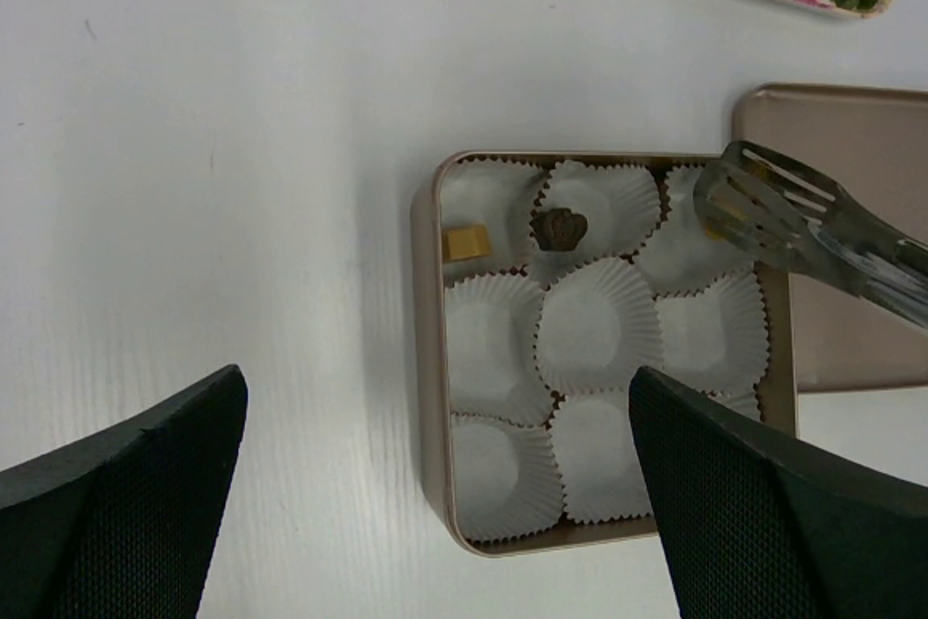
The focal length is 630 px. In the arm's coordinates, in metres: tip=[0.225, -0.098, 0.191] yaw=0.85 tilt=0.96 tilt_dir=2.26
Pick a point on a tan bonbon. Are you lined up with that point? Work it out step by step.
Tan bonbon: at (468, 242)
Spot straight below the gripper: (363, 367)
Error right in the image ≈ 0.048 m
Error up in the image ≈ 0.062 m
Image right, in the arm's axes = (cos(yaw), sin(yaw)) = (cos(0.85), sin(0.85)) = (0.660, 0.751)
Image up, in the arm's axes = (-sin(yaw), cos(yaw)) = (-0.751, 0.660)
Move = error right × image right + error up × image up = 0.048 × (0.660, 0.751) + 0.062 × (-0.751, 0.660) = (-0.015, 0.077) m
Goal = tip + move = (0.225, -0.098) + (-0.015, 0.077) = (0.210, -0.021) m
Distance to move = √((-0.015)² + 0.077²) = 0.078 m
Lined up (within 0.02 m)? 0.078 ≥ 0.02, so no
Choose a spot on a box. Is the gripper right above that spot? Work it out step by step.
Box: at (431, 323)
Spot straight below the gripper: (363, 367)
Error right in the image ≈ 0.029 m
Error up in the image ≈ 0.022 m
Image right, in the arm's axes = (cos(yaw), sin(yaw)) = (cos(0.85), sin(0.85)) = (0.660, 0.751)
Image up, in the arm's axes = (-sin(yaw), cos(yaw)) = (-0.751, 0.660)
Move = error right × image right + error up × image up = 0.029 × (0.660, 0.751) + 0.022 × (-0.751, 0.660) = (0.003, 0.036) m
Goal = tip + move = (0.225, -0.098) + (0.003, 0.036) = (0.228, -0.062) m
Distance to move = √(0.003² + 0.036²) = 0.036 m
Lined up (within 0.02 m)? 0.036 ≥ 0.02, so no
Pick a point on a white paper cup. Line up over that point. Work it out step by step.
White paper cup: at (620, 197)
Spot straight below the gripper: (363, 367)
Error right in the image ≈ 0.134 m
Error up in the image ≈ 0.091 m
Image right, in the arm's axes = (cos(yaw), sin(yaw)) = (cos(0.85), sin(0.85)) = (0.660, 0.751)
Image up, in the arm's axes = (-sin(yaw), cos(yaw)) = (-0.751, 0.660)
Move = error right × image right + error up × image up = 0.134 × (0.660, 0.751) + 0.091 × (-0.751, 0.660) = (0.020, 0.161) m
Goal = tip + move = (0.225, -0.098) + (0.020, 0.161) = (0.245, 0.063) m
Distance to move = √(0.020² + 0.161²) = 0.162 m
Lined up to begin with (within 0.02 m)? 0.162 ≥ 0.02, so no
